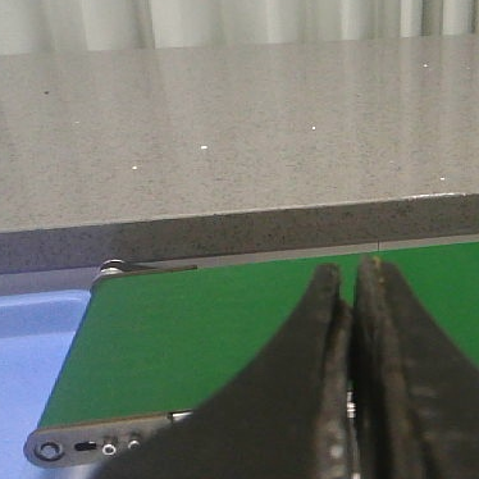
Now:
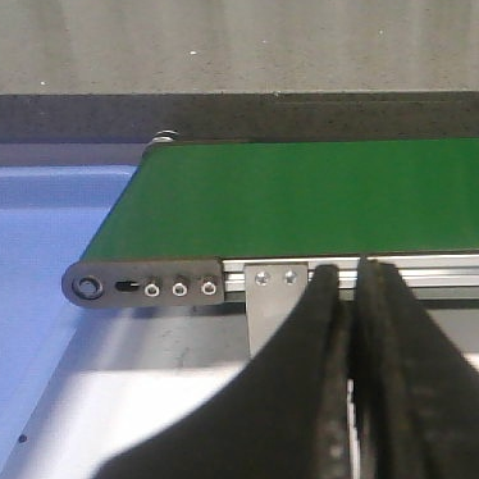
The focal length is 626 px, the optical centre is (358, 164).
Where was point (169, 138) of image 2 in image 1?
[116, 269]
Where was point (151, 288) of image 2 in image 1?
[108, 448]
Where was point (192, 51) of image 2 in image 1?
[134, 166]
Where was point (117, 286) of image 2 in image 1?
[76, 447]
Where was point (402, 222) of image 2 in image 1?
hidden
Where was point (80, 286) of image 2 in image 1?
[41, 450]
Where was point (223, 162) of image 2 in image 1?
[169, 294]
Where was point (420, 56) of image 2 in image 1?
[350, 159]
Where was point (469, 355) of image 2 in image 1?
hidden
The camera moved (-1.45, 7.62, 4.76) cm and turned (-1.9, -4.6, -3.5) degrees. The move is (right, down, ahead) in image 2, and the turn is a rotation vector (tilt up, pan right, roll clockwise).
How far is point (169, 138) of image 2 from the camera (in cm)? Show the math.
Same point in image 1: (116, 269)
Lens distortion: small
Corrected for the turn = (116, 269) rotated by (1.9, 4.6, 3.5) degrees = (168, 232)
Shift in y = 232 - 138 = 94 px
Pixels from centre = 232 - 164 = 68 px
Depth = (focal length * move down - pixels from centre * move ahead) / shift = (626 * 7.62 - 68 * 4.76) / 94 = (4770.12 - 323.68) / 94 = 4446.44 / 94 = 47.3 cm
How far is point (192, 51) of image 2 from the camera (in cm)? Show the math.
Same point in image 1: (134, 166)
Lens distortion: small
Corrected for the turn = (134, 166) rotated by (1.9, 4.6, 3.5) degrees = (190, 134)
Shift in y = 134 - 51 = 83 px
Pixels from centre = 134 - 164 = -30 px
Depth = (focal length * move down - pixels from centre * move ahead) / shift = (626 * 7.62 - (-30) * 4.76) / 83 = (4770.12 - (-142.8)) / 83 = 4912.92 / 83 = 59.2 cm
